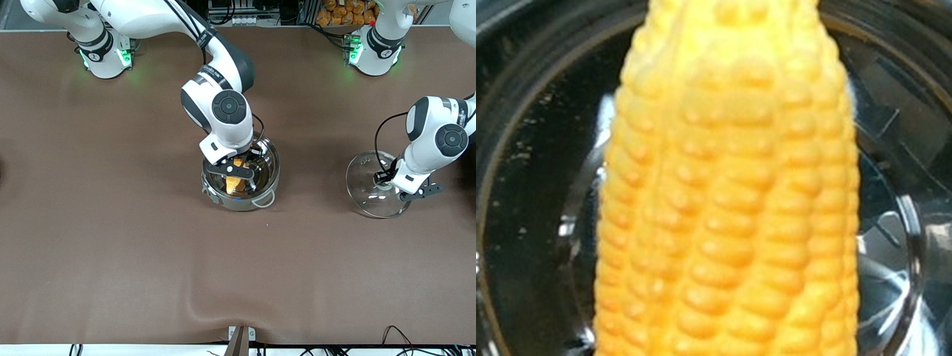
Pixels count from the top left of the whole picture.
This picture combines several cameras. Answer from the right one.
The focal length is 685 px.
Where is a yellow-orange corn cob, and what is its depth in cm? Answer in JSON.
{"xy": [726, 293], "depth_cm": 10.0}
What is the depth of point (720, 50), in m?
0.094
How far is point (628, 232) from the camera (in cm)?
10.0
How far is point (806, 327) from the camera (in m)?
0.103
